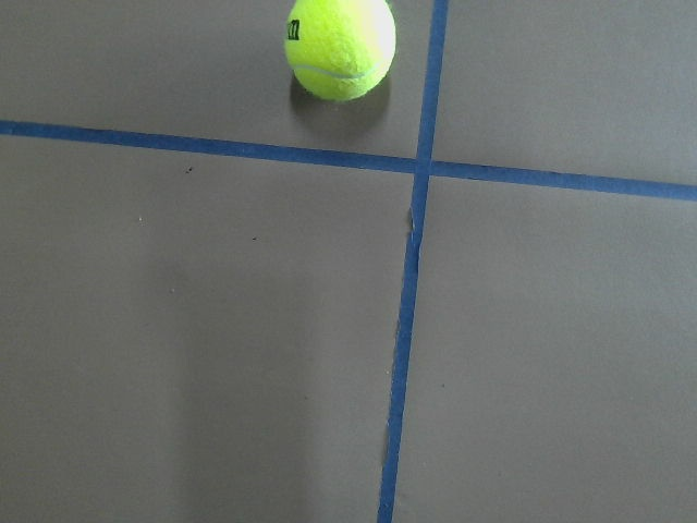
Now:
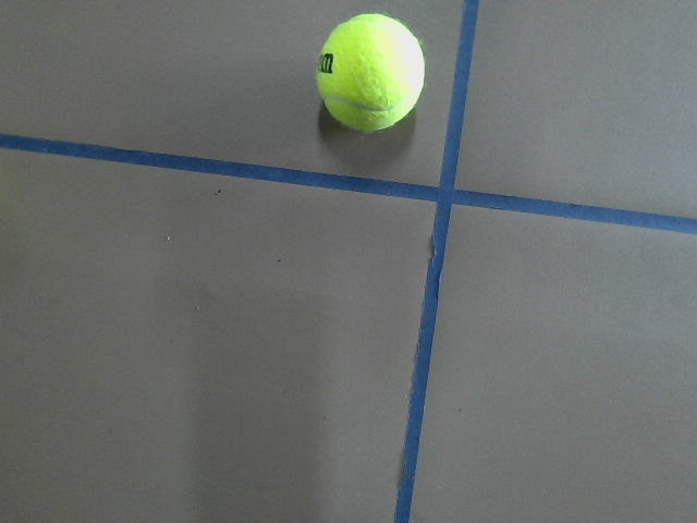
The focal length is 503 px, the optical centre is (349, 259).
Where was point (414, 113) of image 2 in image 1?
[387, 82]
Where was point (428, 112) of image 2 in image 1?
[402, 80]
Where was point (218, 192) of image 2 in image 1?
[189, 170]
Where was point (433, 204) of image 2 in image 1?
[411, 176]
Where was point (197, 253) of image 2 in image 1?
[170, 233]
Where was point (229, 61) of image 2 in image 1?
[196, 34]
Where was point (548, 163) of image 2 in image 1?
[527, 131]
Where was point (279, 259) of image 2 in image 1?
[254, 238]
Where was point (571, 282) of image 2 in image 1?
[552, 252]
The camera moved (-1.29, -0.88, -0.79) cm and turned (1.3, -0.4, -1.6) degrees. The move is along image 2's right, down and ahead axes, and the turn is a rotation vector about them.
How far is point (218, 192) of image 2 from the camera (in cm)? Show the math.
Same point in image 1: (189, 170)
Lens distortion: small
With the camera's turn undone = (189, 170) rotated by (-1.3, 0.4, 1.6) degrees = (196, 178)
Shift in x = 196 - 218 = -22 px
Pixels from centre = 196 - 349 = -153 px
Depth = (focal length · move right - pixels from centre · move ahead) / shift = (503 · (-1.29) - (-153) · (-0.79)) / (-22) = (-648.87 - 120.87) / (-22) = -769.74 / (-22) = 35.0 cm
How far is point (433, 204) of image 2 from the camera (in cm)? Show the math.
Same point in image 1: (411, 176)
Lens distortion: small
With the camera's turn undone = (411, 176) rotated by (-1.3, 0.4, 1.6) degrees = (416, 189)
Shift in x = 416 - 433 = -17 px
Pixels from centre = 416 - 349 = 67 px
Depth = (focal length · move right - pixels from centre · move ahead) / shift = (503 · (-1.29) - 67 · (-0.79)) / (-17) = (-648.87 - (-52.93)) / (-17) = -595.94 / (-17) = 35.1 cm
